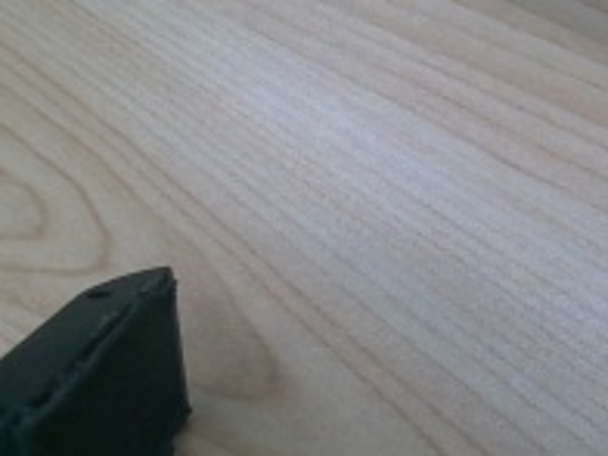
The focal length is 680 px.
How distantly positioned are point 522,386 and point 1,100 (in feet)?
0.358

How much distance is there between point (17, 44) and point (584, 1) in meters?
0.116

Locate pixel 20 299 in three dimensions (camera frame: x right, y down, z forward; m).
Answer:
(-0.045, 0.012, 0.116)

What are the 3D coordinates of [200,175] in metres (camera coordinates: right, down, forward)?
(-0.018, -0.009, 0.124)

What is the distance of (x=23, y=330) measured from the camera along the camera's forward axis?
0.113 meters

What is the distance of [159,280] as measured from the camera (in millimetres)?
86

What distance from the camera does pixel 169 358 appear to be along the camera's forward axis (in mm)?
86

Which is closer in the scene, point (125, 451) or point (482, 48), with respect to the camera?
point (125, 451)

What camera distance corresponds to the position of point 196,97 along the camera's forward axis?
0.134m

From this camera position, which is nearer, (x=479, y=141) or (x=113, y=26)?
(x=479, y=141)

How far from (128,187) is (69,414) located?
0.065 m

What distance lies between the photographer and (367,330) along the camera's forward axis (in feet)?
0.347

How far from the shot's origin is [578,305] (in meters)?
0.103

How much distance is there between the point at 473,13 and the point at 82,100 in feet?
0.259

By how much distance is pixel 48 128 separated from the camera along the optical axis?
0.438 feet

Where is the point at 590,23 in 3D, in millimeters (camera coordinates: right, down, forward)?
(59, -42, 132)

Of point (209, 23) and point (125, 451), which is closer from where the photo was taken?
point (125, 451)

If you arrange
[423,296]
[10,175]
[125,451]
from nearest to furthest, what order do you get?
[125,451]
[423,296]
[10,175]

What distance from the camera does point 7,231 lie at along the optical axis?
0.404 ft

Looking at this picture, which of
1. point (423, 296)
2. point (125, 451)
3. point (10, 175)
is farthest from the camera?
point (10, 175)

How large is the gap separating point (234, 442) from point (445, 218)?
49 mm

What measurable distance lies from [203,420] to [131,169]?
4.8cm

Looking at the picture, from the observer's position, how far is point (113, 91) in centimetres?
13.7
